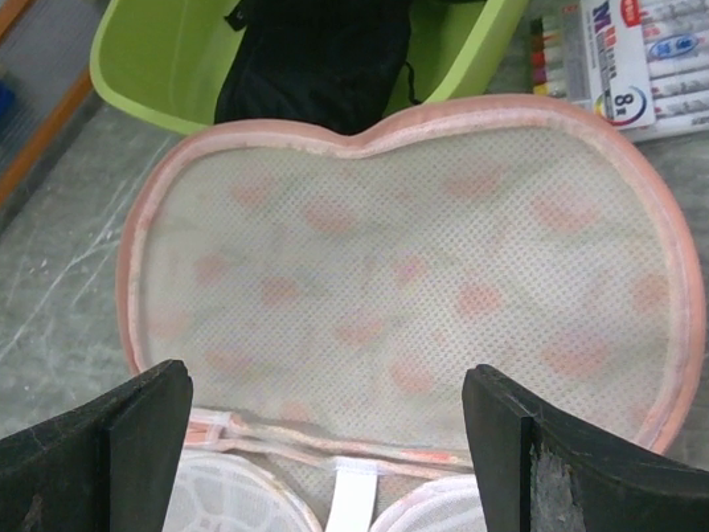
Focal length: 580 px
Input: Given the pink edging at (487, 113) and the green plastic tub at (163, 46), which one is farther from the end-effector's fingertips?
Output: The green plastic tub.
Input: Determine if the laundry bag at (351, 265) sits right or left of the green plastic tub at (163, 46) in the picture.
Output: Right.
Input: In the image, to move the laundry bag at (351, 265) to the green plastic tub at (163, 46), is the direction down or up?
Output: Up.
